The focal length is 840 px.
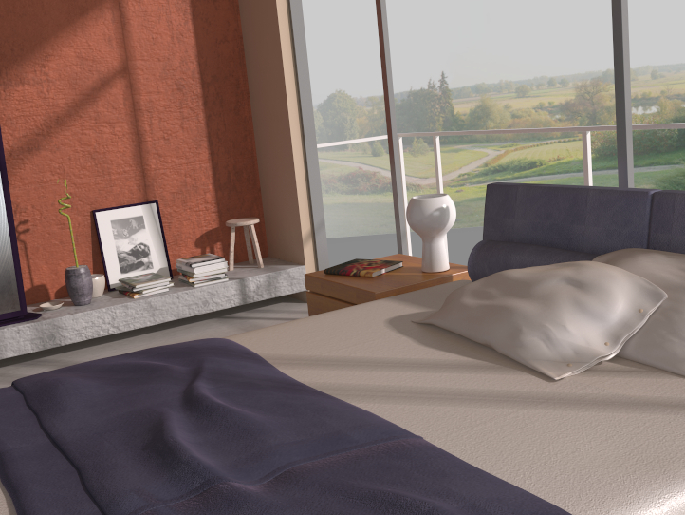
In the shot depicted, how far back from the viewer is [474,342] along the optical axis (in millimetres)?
2700

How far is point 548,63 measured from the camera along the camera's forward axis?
21.5 m

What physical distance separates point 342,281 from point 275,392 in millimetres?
1508

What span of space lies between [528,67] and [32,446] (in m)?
20.9

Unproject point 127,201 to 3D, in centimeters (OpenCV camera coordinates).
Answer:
(-148, -38, 573)

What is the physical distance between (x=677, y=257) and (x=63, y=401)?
1.88m

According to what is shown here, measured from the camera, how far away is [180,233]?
5.95 meters

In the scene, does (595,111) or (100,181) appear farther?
(595,111)

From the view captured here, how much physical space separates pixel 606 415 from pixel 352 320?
125cm

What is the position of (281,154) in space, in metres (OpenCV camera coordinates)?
(-0.43, -0.72, 5.85)

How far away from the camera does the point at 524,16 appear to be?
2136cm

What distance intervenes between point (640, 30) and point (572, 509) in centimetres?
2149

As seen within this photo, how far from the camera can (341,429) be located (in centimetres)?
204

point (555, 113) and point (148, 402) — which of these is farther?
point (555, 113)

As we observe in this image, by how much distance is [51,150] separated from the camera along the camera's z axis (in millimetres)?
5437

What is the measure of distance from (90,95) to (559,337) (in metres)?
4.07

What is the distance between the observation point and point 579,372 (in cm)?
233

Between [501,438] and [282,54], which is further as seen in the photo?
[282,54]

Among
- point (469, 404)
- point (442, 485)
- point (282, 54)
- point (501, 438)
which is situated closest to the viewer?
point (442, 485)

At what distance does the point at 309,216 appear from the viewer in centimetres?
582

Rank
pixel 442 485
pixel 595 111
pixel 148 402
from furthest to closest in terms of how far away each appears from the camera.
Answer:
pixel 595 111 > pixel 148 402 > pixel 442 485

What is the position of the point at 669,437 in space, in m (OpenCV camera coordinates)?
(0.72, 0.40, 1.88)

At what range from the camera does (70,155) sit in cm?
550
